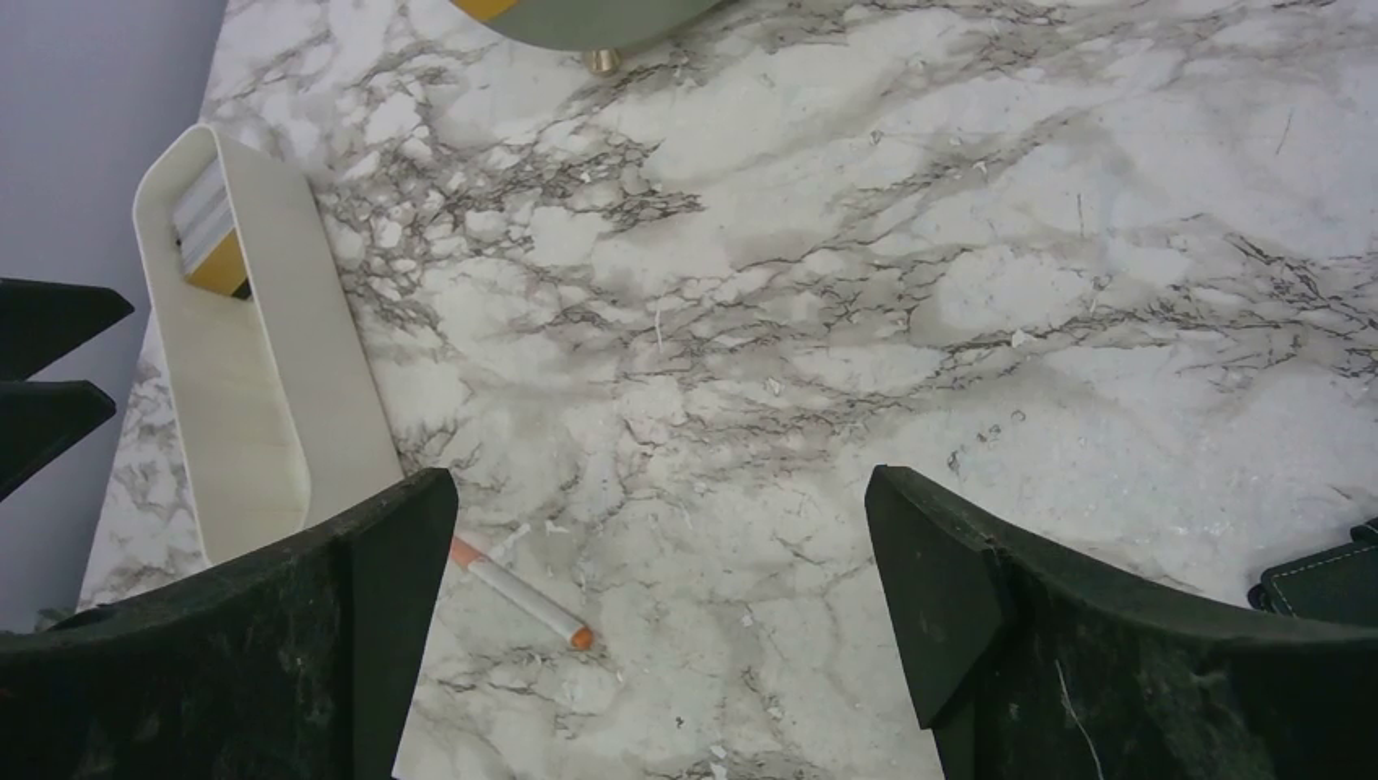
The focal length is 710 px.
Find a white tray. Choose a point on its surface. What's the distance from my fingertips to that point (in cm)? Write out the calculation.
Where the fingertips would meet: pixel (661, 481), depth ≈ 14.9 cm
White tray: pixel (327, 454), depth ≈ 42.5 cm
Forward = object depth - fingertip depth = 42.5 - 14.9 = 27.6 cm
Right of the fingertips ≈ -21.6 cm
Down from the fingertips ≈ 1.8 cm
Total distance = √(forward² + right² + down²) = √(27.6² + (-21.6)² + 1.8²) = 35.1 cm
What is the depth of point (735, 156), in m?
0.41
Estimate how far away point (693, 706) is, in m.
0.37
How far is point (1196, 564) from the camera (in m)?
0.29
